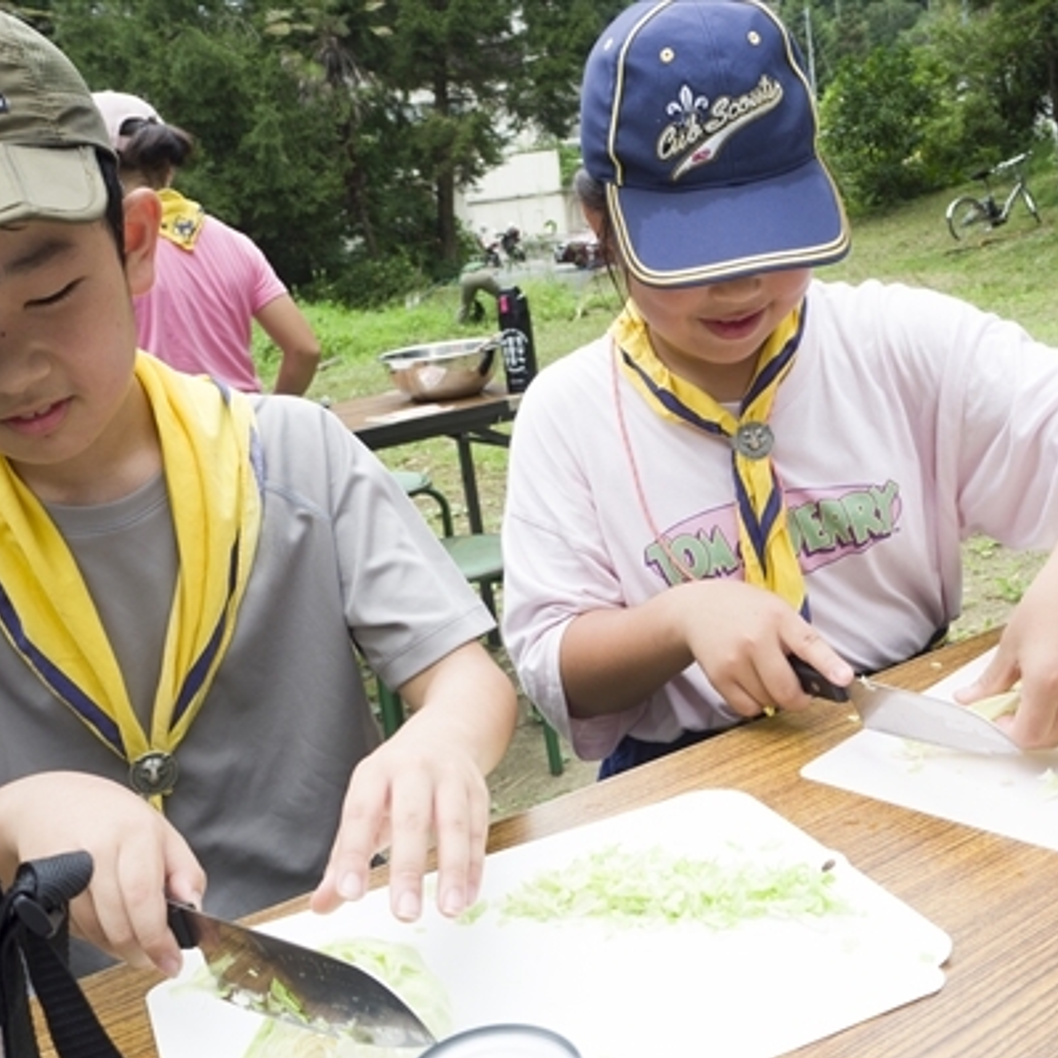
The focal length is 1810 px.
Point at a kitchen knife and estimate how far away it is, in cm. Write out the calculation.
Pixel: (298, 982)
Edges: (171, 926), (433, 1043)
Apparent size = √((433 - 171)² + (1043 - 926)²) = 287 px
Actual size ≈ 16.9 cm
Distance = focal length × actual size / apparent size = 1810 × 16.9 / 287 = 106.6 cm
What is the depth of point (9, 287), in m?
1.23
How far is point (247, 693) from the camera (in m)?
1.48
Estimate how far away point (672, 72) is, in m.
1.45
